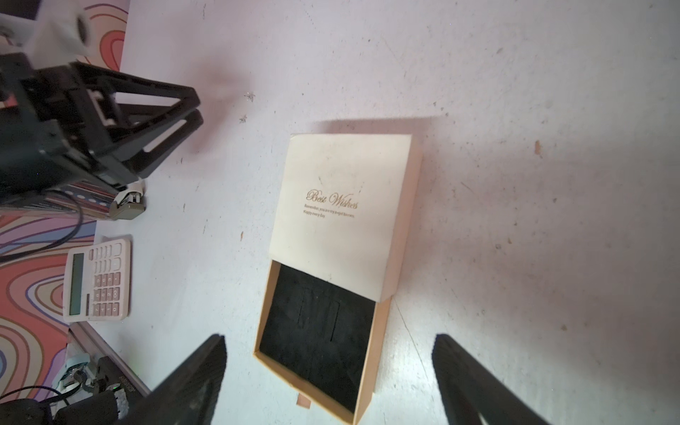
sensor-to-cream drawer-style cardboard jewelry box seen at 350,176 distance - 16 cm
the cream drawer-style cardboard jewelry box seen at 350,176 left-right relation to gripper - right
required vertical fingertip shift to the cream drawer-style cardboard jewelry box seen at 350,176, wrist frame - up 4 cm
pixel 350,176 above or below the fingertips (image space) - above
